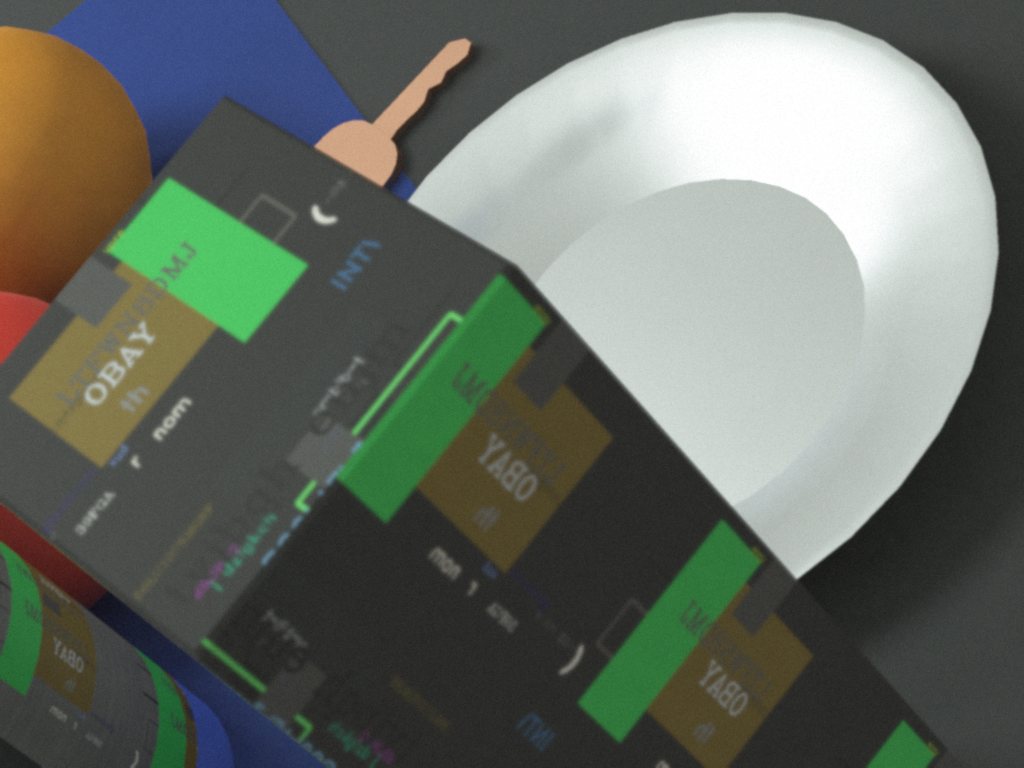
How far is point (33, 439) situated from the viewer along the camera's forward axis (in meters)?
0.45

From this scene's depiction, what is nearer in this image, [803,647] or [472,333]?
[472,333]

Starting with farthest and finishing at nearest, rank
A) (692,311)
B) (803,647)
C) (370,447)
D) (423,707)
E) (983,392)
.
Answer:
(692,311), (983,392), (803,647), (423,707), (370,447)

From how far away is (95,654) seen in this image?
667 millimetres

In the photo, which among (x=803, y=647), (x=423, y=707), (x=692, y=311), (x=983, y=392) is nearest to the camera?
(x=423, y=707)

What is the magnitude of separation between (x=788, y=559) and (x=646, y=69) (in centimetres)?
14.2

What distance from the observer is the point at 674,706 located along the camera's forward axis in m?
0.48

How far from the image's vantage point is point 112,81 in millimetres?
788

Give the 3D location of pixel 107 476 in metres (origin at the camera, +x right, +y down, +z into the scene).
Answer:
(-0.055, 0.013, 0.440)

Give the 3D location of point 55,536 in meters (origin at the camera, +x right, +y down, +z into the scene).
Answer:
(-0.062, 0.021, 0.439)

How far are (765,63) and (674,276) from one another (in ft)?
0.17

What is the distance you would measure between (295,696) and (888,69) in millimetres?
307

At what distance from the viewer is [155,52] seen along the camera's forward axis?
844 millimetres

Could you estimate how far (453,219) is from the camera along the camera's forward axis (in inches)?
29.08

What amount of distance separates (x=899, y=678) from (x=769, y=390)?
0.253ft

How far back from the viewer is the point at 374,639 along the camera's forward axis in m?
0.43

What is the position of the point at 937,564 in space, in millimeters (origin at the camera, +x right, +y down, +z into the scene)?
(86, 36, 645)

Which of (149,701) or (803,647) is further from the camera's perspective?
(149,701)

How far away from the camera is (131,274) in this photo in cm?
45.8

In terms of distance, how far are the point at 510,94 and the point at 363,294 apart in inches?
13.55

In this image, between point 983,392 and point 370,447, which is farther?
point 983,392

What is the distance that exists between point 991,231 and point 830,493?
64mm

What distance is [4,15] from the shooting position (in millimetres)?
885
